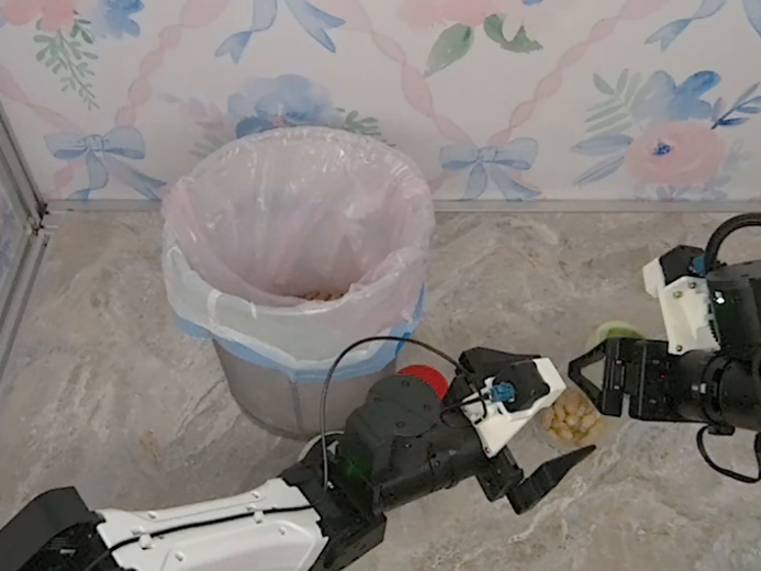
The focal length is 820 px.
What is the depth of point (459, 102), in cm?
113.3
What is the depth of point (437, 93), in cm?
111.8
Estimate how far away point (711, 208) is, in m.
1.257
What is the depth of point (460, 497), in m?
0.942
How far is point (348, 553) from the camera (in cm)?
63.2
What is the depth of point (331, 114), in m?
1.146
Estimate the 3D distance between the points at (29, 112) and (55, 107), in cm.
3.9
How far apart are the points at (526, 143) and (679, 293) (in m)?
0.543
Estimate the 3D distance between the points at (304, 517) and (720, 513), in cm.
56.1
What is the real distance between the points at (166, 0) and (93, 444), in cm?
55.0
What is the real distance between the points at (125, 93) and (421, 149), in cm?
41.5
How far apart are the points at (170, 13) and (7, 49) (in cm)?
22.2
